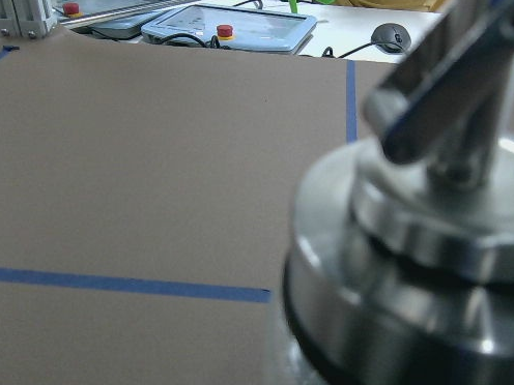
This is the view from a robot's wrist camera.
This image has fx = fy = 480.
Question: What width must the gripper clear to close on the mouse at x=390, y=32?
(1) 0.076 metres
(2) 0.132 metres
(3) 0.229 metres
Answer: (1)

